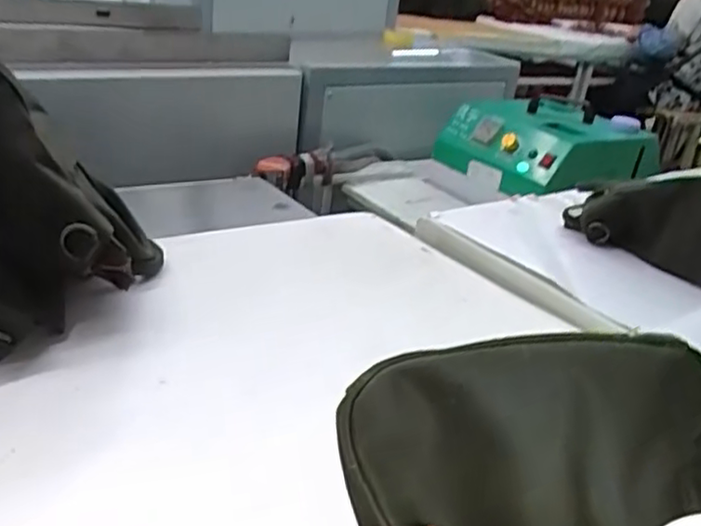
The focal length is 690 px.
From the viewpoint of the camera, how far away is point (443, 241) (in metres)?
0.891

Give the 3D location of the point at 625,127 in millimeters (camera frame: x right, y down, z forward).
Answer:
(576, -284, 1437)

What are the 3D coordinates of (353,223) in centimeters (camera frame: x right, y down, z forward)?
(0.4, -5.1, 88.0)

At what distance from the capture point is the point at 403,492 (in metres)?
0.208

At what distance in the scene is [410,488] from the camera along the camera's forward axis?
208 millimetres

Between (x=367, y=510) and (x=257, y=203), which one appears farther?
(x=257, y=203)

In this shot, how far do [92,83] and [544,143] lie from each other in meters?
0.845

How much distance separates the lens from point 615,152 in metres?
1.419

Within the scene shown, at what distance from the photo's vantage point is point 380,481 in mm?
208

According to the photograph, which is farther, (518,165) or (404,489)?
(518,165)

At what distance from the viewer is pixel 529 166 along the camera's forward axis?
51.45 inches

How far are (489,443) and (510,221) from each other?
0.765 meters

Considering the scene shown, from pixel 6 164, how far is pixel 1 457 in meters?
0.207

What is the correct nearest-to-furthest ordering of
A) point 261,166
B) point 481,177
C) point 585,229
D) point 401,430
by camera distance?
point 401,430
point 585,229
point 261,166
point 481,177

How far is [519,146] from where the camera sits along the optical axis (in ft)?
4.407

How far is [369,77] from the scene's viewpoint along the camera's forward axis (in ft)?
5.133

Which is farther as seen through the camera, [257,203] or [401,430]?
[257,203]

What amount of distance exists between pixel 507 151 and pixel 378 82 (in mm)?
382

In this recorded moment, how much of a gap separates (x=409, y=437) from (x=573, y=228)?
78.3 cm

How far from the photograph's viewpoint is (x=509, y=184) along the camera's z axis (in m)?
1.335

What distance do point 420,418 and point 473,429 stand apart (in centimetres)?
1.7

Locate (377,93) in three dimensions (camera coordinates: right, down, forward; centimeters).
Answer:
(6.3, -38.8, 157.0)

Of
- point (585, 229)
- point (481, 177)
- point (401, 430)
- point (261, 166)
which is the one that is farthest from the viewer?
point (481, 177)
